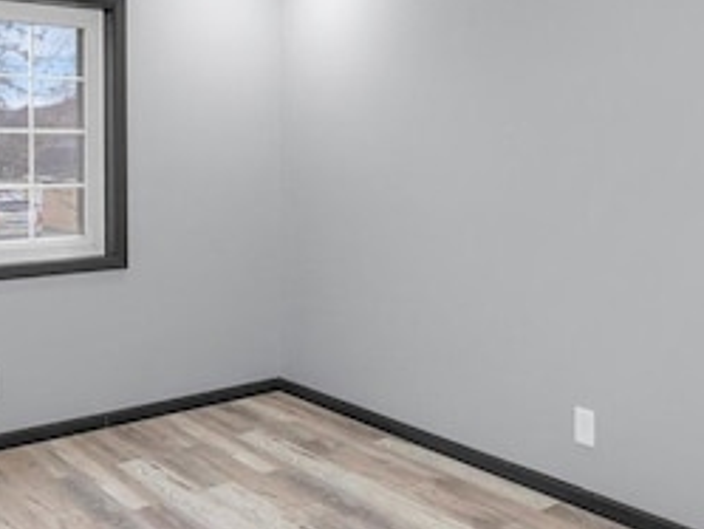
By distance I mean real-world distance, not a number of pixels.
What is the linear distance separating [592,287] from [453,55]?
3.81ft

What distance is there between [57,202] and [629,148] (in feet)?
8.81

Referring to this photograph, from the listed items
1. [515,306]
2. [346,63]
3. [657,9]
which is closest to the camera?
[657,9]

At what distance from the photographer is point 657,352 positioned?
3086 millimetres

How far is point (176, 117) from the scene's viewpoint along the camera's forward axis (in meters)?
4.36

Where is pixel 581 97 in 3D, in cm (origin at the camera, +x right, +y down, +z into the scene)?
(85, -63, 322)

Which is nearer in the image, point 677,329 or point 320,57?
point 677,329

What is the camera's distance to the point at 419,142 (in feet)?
12.9

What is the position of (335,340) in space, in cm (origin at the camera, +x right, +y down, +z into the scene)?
(-9, 37, 455)

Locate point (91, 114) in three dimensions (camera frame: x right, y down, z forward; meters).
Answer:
(-1.27, -0.74, 4.20)

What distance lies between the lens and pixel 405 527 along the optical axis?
324 centimetres

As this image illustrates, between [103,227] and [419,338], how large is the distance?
1622 mm

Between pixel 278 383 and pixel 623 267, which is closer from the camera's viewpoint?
pixel 623 267

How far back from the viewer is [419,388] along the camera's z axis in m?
4.07

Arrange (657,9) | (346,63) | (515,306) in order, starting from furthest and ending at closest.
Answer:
1. (346,63)
2. (515,306)
3. (657,9)

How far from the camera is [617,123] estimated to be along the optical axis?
3105 mm

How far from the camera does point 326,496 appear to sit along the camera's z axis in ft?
11.5

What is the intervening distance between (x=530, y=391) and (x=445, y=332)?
505 mm

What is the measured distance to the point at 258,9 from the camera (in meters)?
4.59

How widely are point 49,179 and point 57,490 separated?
1471 mm

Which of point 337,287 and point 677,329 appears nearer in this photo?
point 677,329

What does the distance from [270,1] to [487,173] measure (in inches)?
69.8

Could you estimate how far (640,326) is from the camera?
313 cm
